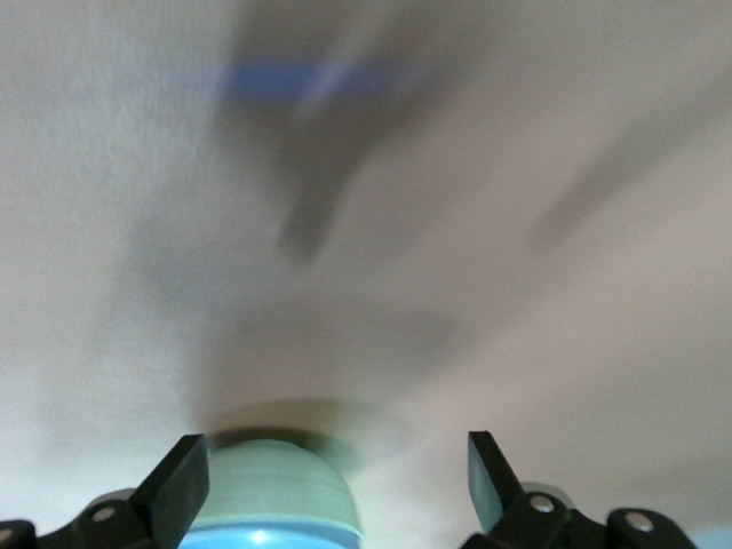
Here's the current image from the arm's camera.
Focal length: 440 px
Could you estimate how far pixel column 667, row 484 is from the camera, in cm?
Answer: about 40.2 cm
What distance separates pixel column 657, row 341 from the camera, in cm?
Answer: about 23.3 cm
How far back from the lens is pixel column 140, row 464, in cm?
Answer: about 30.6 cm
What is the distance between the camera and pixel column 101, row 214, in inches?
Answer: about 6.0 in
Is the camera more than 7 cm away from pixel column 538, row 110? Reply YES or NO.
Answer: YES
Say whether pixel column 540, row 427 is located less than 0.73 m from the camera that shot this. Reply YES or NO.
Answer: YES
